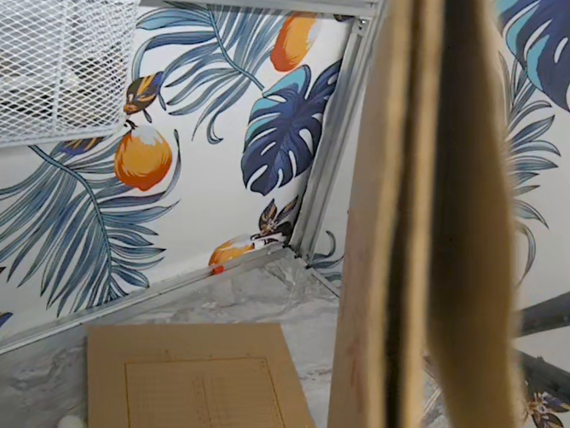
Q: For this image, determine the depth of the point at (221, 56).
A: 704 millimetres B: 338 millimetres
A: A
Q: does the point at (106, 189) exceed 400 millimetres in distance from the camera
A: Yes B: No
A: A
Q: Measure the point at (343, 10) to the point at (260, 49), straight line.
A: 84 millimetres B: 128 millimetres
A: B
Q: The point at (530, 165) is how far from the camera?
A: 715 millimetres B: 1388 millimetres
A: A
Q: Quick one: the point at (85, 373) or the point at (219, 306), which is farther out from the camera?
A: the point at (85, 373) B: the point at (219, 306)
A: B
